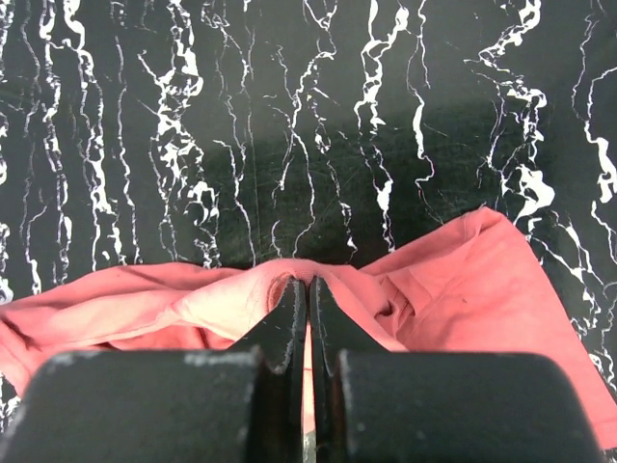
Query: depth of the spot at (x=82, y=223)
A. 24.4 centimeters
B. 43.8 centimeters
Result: B
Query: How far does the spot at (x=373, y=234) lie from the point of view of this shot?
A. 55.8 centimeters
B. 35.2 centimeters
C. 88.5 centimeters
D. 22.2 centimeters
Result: B
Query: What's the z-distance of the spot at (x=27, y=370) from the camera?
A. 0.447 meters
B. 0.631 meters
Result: A
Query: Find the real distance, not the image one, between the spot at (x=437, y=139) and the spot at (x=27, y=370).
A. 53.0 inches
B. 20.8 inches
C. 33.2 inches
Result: B
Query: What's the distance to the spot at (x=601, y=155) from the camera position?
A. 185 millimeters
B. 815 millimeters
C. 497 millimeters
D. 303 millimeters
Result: D
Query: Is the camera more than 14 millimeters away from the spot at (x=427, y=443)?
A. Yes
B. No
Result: A
